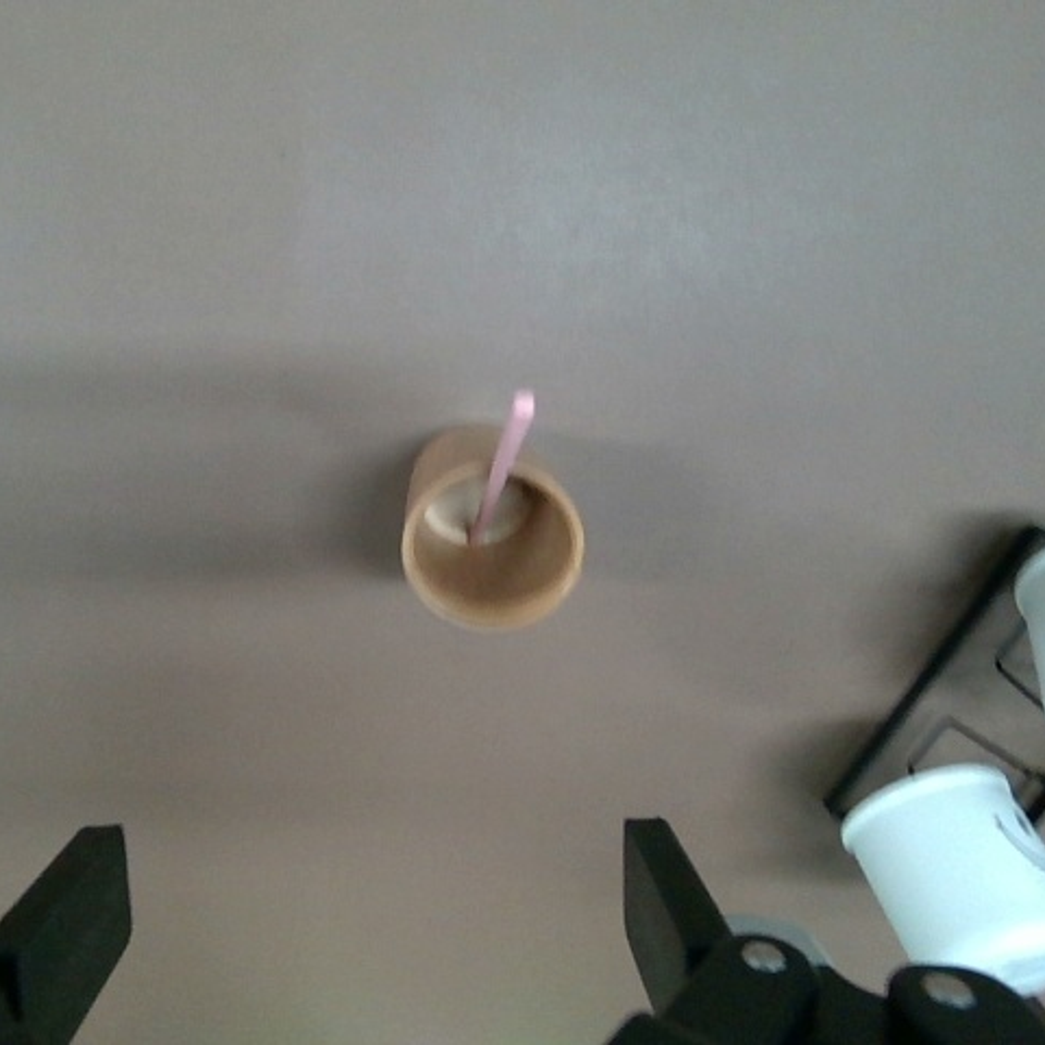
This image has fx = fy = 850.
What's the grasp width for the white cups at (1009, 861)?
Answer:
The white cups at (1009, 861): about 0.085 meters.
Tell me the distance from the viewpoint to the white cups at (1009, 861).
Answer:
Maybe 0.409 meters.
